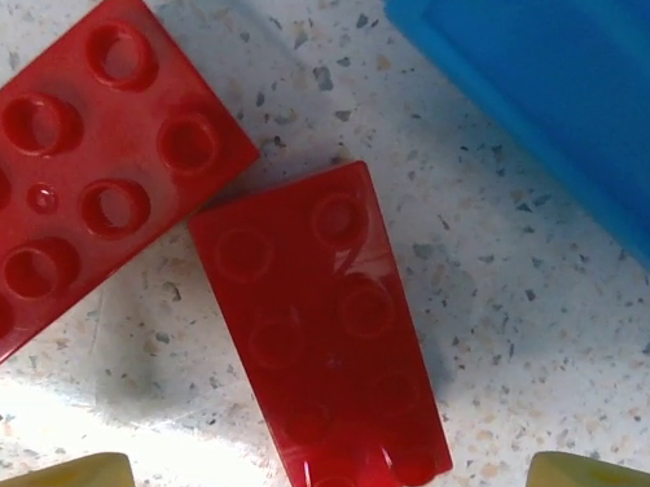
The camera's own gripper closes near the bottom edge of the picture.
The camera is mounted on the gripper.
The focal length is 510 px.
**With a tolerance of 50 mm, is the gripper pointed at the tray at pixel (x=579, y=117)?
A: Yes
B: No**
B

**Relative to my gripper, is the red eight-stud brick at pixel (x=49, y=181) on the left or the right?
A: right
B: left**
B

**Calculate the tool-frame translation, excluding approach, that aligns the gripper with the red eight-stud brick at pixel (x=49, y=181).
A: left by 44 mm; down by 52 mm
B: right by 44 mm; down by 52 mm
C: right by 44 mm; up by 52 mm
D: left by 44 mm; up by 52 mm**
D

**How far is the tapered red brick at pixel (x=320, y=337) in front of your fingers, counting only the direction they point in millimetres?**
9 mm

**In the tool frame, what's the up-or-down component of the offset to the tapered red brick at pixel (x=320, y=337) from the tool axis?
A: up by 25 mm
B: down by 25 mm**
A

